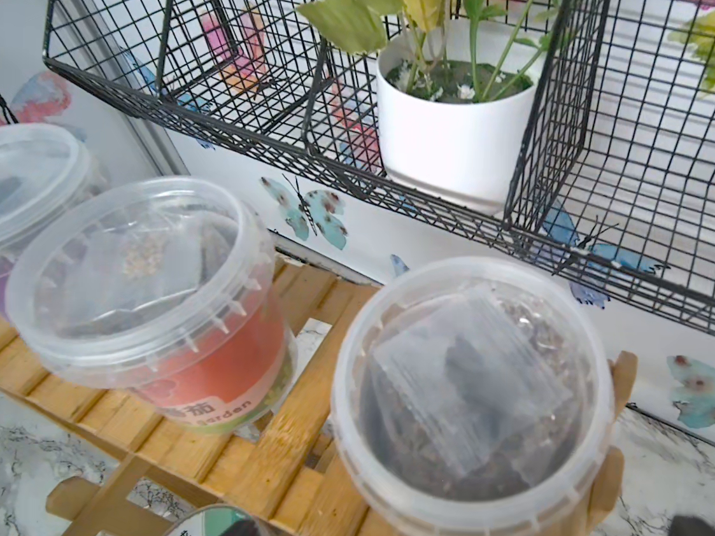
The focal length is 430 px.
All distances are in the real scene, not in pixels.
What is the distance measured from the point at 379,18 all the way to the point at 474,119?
2.52 inches

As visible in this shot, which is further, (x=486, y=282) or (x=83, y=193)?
(x=83, y=193)

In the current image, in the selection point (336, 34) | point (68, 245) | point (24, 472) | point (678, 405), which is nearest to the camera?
point (68, 245)

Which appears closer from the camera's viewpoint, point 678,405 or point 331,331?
point 331,331

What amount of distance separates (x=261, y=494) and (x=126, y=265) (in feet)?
0.274

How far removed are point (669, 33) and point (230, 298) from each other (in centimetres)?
27.5

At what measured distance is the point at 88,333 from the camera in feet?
0.443

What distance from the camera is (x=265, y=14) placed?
40.4 centimetres

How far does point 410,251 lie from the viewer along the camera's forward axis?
51.0cm

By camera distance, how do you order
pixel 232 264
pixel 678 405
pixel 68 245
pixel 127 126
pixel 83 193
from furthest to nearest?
pixel 127 126, pixel 678 405, pixel 83 193, pixel 68 245, pixel 232 264

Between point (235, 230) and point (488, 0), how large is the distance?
17.6 centimetres

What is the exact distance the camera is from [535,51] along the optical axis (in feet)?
0.662

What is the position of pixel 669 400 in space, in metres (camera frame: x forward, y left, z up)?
(0.373, -0.320, -0.126)

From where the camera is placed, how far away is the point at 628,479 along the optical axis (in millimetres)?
360

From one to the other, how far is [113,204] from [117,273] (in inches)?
1.04

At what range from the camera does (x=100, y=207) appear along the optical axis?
0.165 m

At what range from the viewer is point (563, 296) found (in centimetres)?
10.6

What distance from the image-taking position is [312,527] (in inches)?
5.76

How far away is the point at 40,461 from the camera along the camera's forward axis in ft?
1.689

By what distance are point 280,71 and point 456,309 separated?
0.388 m

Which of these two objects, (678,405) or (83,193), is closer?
(83,193)

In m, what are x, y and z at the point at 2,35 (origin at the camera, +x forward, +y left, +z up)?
(0.588, 0.370, 0.231)

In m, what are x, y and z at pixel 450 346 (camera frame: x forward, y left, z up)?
(0.112, -0.026, -0.020)
